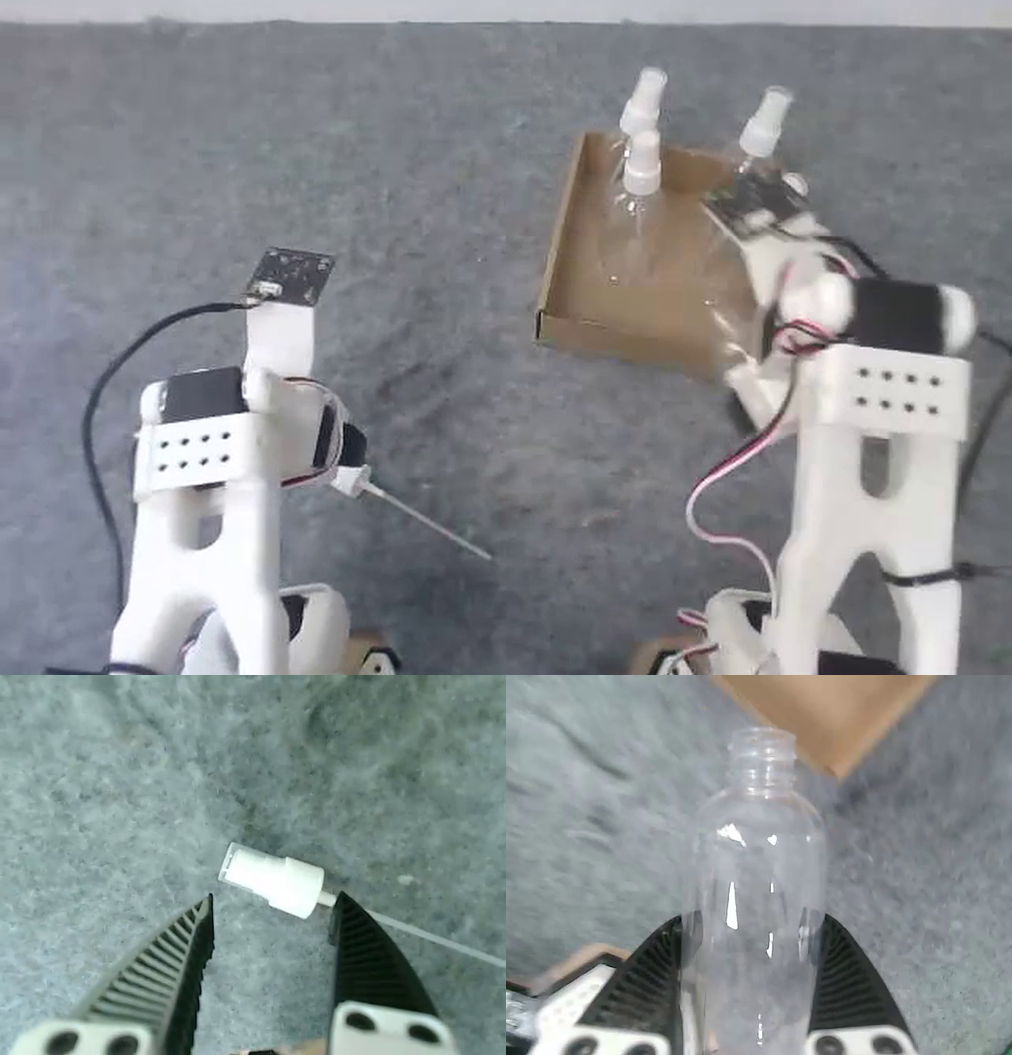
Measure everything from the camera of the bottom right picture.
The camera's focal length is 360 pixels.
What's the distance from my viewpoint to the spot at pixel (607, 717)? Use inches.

7.9 inches

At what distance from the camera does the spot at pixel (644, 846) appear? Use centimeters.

22.4 centimeters

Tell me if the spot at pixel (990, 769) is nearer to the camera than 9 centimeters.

no

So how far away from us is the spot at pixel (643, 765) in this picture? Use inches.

8.2 inches

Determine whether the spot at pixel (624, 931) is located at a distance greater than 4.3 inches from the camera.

yes

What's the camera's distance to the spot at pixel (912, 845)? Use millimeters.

238 millimeters

